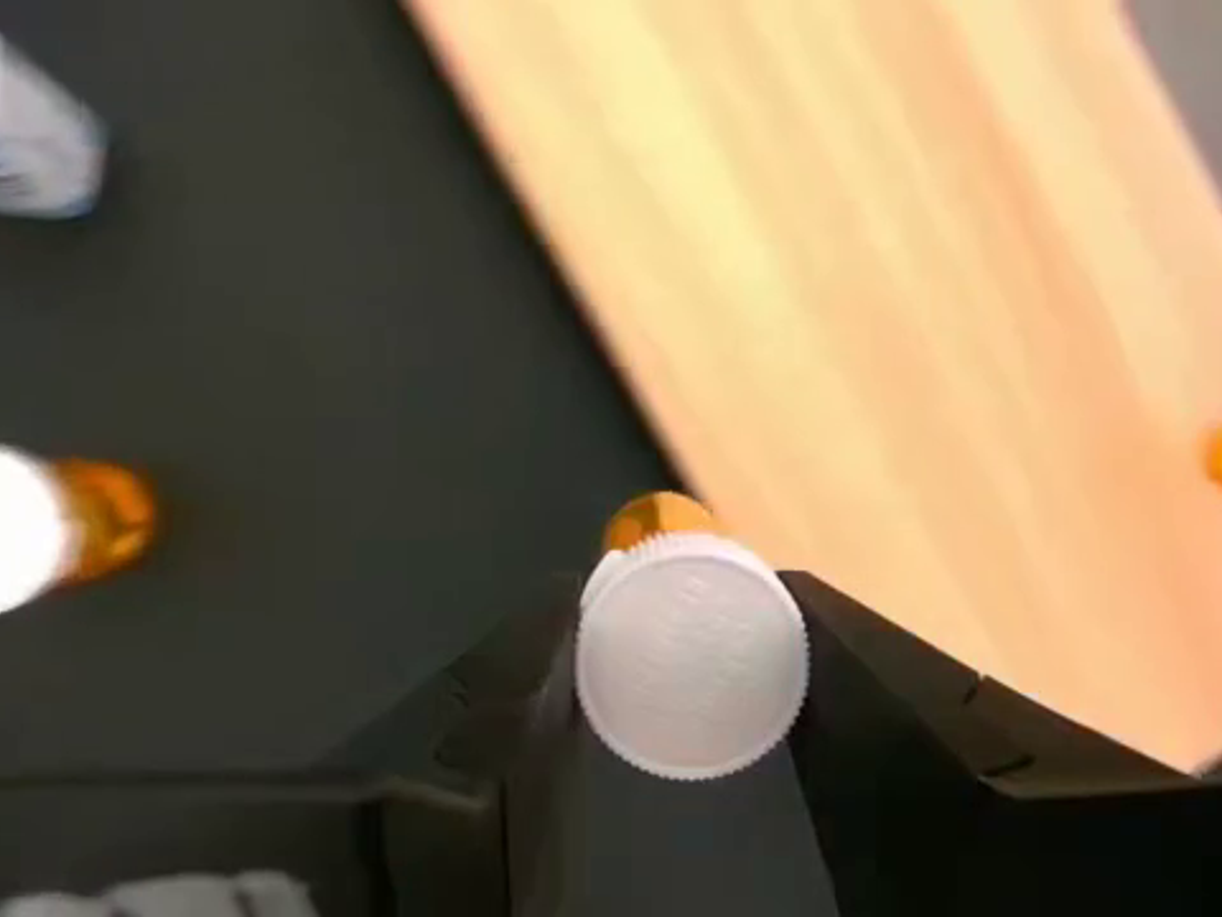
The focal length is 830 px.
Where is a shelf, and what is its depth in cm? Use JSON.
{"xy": [925, 332], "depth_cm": 25.6}
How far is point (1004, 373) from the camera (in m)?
0.26
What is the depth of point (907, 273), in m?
0.26
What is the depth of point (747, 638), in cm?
9.1
